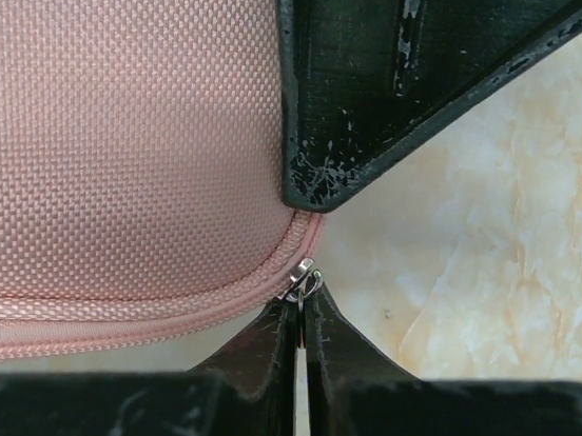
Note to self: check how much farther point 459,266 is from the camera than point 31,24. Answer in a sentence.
Along the optical axis, point 459,266 lies beyond point 31,24 by 146 mm.
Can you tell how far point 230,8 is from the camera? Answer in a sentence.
Point 230,8 sits 115 mm from the camera.
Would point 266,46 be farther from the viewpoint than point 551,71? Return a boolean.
False
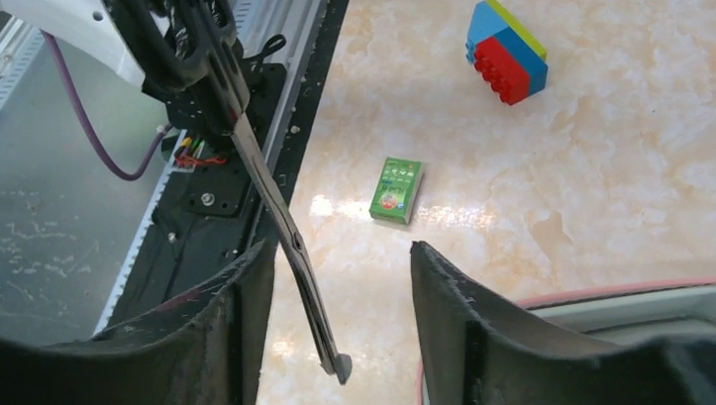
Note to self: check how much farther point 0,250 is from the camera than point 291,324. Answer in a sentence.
Along the optical axis, point 0,250 lies beyond point 291,324 by 119 mm.
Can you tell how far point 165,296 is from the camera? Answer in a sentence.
Point 165,296 sits 412 mm from the camera.
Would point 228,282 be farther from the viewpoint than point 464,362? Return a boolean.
True
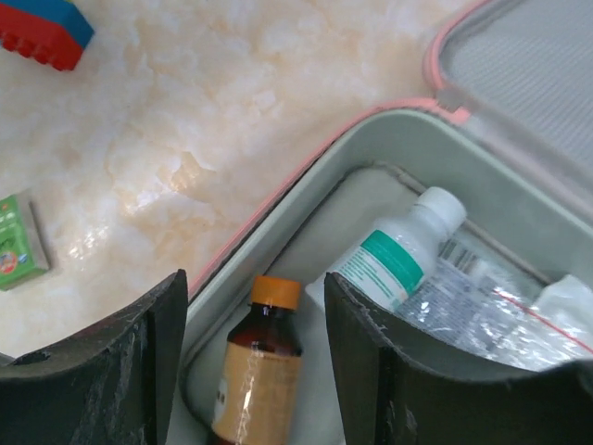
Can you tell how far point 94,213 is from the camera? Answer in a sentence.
Point 94,213 sits 280 mm from the camera.
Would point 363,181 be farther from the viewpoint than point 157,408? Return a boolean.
True
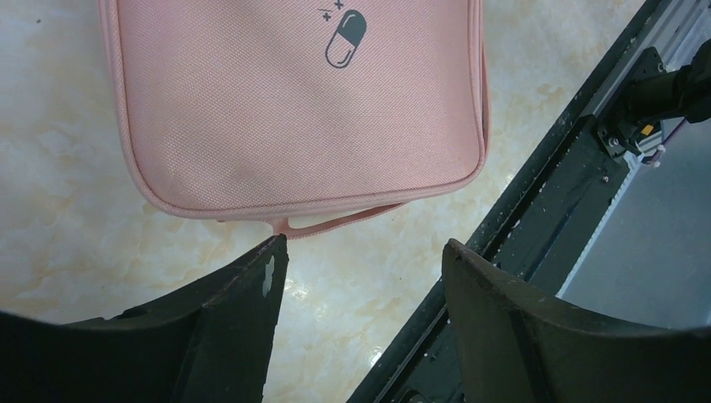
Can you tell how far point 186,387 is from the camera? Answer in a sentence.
Point 186,387 sits 67 mm from the camera.
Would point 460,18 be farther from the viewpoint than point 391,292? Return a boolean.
False
